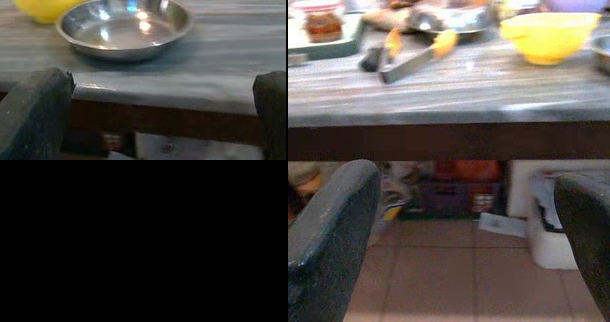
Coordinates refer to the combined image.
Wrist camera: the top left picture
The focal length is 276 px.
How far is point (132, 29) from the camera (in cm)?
36.2
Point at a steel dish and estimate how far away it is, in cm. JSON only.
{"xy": [121, 26], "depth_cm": 36.5}
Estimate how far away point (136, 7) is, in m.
0.378
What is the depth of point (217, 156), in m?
0.758
